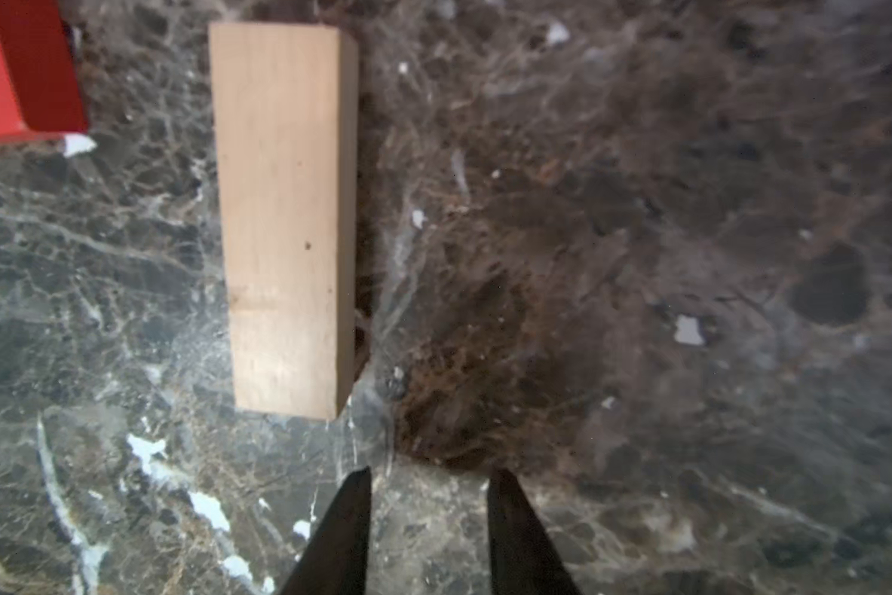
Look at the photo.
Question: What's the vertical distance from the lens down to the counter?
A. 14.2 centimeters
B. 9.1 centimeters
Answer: B.

